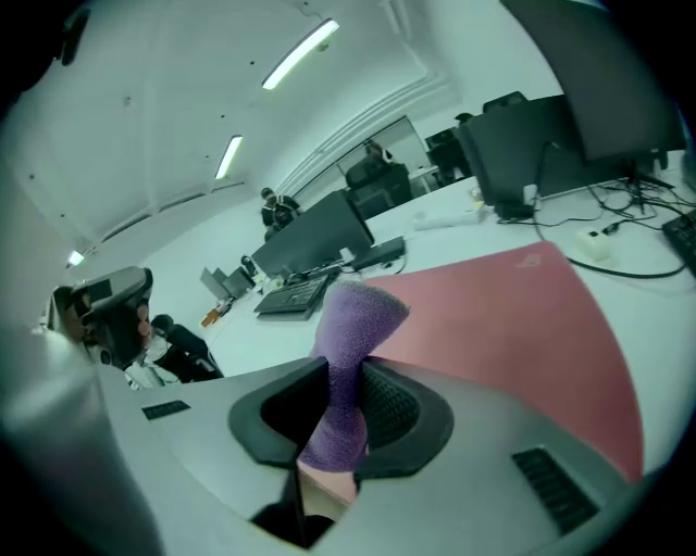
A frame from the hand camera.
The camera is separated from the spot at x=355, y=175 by 1.1 meters.
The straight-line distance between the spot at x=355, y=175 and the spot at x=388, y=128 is 2.5 meters.
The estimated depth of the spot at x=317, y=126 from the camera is 2.6 meters.
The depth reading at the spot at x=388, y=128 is 2.4 meters.
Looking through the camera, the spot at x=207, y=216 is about 3.4 meters away.
